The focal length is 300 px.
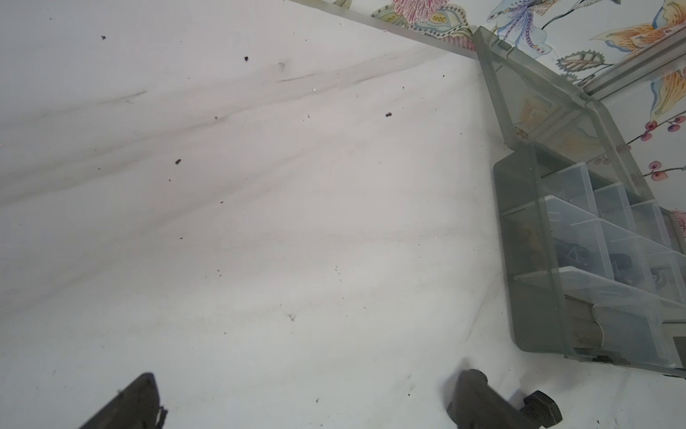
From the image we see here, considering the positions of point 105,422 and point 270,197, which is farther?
point 270,197

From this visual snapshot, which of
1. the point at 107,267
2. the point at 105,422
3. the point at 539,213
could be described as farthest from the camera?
the point at 539,213

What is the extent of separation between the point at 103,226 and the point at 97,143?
0.05m

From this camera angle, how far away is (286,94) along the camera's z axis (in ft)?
0.85

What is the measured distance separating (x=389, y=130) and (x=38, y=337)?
0.30 metres

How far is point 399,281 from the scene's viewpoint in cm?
25.9

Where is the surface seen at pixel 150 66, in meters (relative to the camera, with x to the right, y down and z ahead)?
(-0.140, -0.101, 0.205)

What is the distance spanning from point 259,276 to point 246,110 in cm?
12.3

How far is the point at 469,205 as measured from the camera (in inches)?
13.18

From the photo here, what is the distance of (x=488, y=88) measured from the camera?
427mm

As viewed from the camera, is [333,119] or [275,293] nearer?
[275,293]

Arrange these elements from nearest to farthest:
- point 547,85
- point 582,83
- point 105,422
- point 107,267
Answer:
point 105,422 → point 107,267 → point 547,85 → point 582,83

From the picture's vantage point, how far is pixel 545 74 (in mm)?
515

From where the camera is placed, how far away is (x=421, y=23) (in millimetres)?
421

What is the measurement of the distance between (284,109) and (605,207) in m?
0.40

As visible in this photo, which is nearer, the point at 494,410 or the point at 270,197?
the point at 494,410

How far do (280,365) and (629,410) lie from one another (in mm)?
402

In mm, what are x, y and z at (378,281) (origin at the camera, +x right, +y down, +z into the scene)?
(27, 51, 248)

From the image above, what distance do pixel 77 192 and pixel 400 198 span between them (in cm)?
24.3

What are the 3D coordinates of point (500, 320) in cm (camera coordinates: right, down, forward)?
(14.6, 9.4, 30.5)

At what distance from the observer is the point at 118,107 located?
7.30 inches

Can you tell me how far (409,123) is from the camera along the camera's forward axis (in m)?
0.33

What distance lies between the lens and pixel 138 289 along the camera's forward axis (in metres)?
0.16
